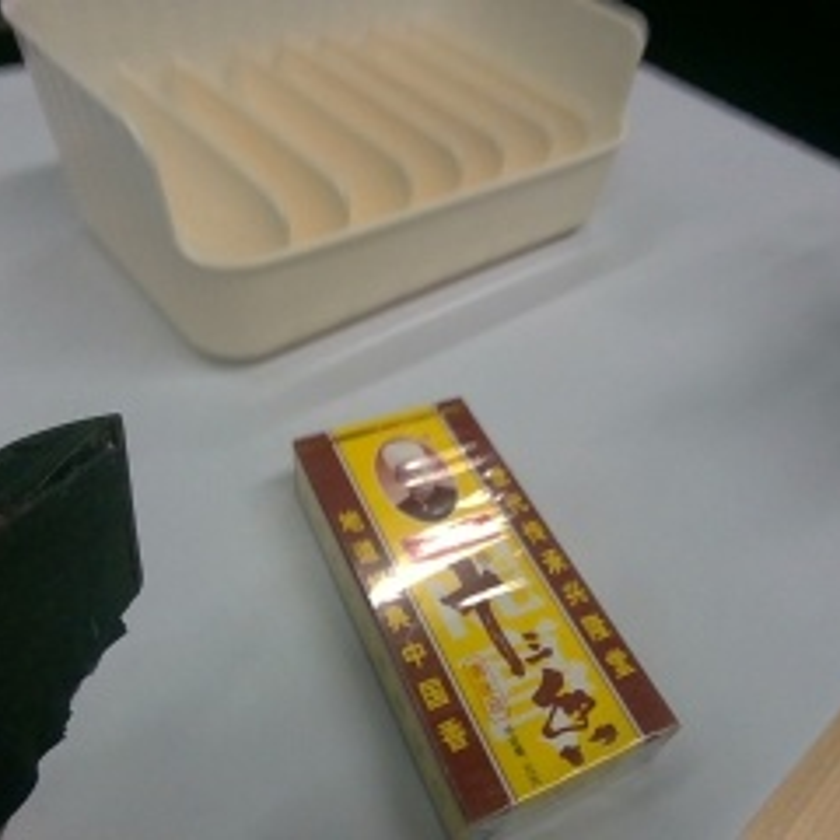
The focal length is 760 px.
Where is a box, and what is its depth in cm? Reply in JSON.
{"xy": [526, 705], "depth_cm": 18.3}
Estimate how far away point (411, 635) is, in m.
0.192
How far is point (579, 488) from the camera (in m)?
0.264
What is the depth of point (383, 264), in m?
0.289
